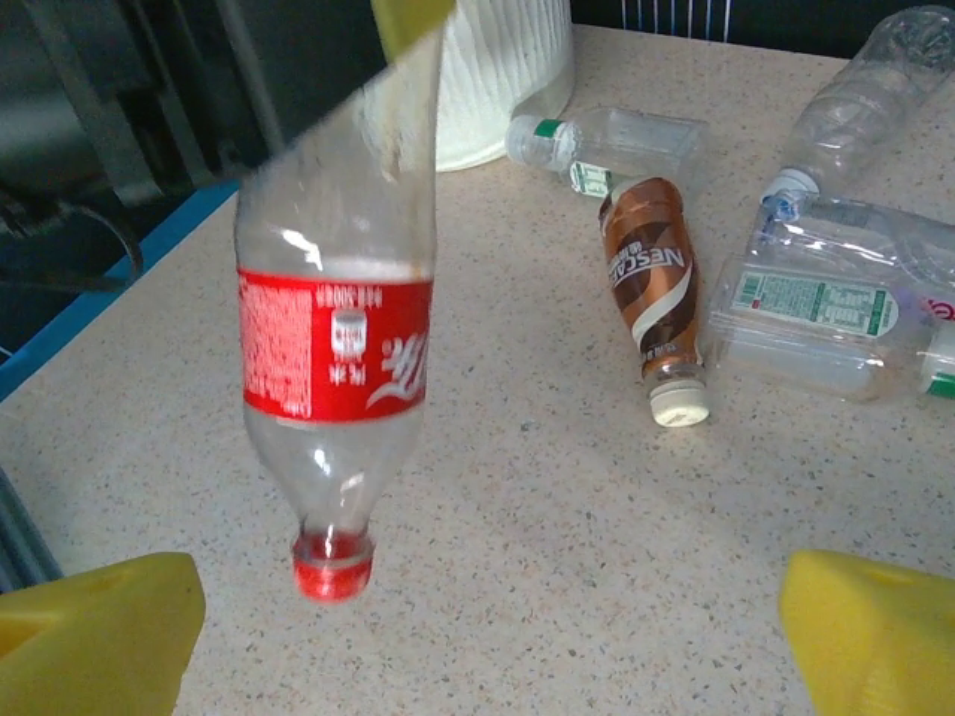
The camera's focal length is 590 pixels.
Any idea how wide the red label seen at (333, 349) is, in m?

approx. 0.056 metres

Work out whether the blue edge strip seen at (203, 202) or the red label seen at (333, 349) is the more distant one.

the blue edge strip

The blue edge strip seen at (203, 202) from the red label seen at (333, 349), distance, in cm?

approx. 58.4 centimetres

